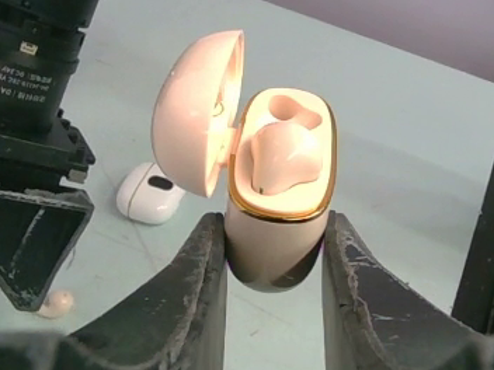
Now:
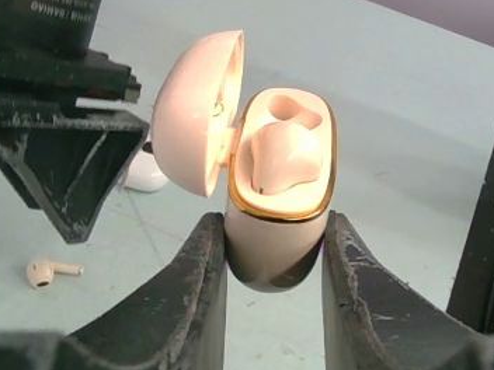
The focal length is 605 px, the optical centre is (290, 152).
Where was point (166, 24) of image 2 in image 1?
[169, 61]
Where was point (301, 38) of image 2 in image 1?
[300, 74]
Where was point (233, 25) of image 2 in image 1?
hidden
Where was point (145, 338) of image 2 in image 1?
on the gripper
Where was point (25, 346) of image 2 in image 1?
on the gripper
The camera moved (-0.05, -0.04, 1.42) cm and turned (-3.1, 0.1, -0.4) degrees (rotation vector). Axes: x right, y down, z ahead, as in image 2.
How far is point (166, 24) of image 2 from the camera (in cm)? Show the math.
Same point in image 1: (169, 61)
Lens distortion: small
Without the rotation = (169, 61) rotated by (3.1, -0.1, 0.4) degrees = (167, 26)
Parallax in y = 26 - 24 = 2 px, too small to triangulate
Estimated depth ≈ 60.1 cm
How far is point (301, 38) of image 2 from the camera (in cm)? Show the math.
Same point in image 1: (300, 74)
Lens distortion: small
Without the rotation = (300, 74) rotated by (3.1, -0.1, 0.4) degrees = (300, 41)
Parallax in y = 41 - 38 = 3 px, too small to triangulate
Estimated depth ≈ 62.6 cm
